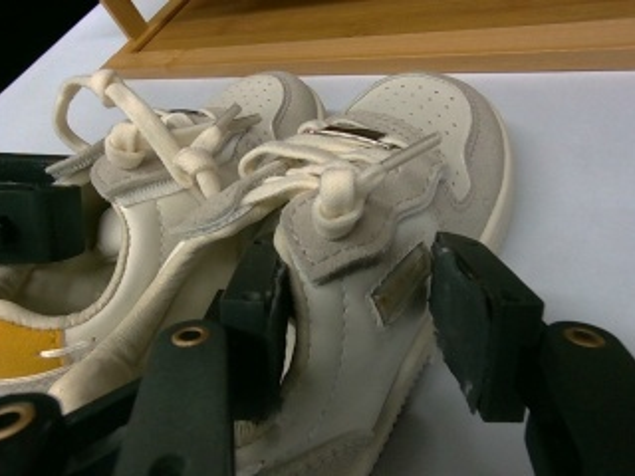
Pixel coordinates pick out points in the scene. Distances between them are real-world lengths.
Tell me the distance between the spot at pixel (443,98) and the spot at pixel (383,268). No need to be exact.
74 mm
Guess how far the spot at pixel (383,268) is from the lens. No need to be exact.
89 mm
Give me the depth of the spot at pixel (443,98). No need to be exact.
136 mm
Quick one: depth of the spot at pixel (163,306)? No need to be exact.
93 mm
